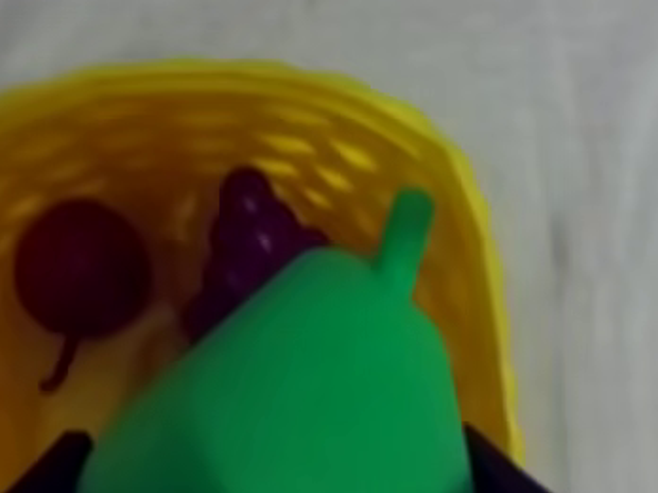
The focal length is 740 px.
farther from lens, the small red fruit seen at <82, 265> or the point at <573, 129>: point at <573, 129>
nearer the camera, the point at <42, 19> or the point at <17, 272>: point at <17, 272>
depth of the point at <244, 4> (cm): 31.4
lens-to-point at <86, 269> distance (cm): 25.8
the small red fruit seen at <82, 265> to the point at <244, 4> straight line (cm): 13.9
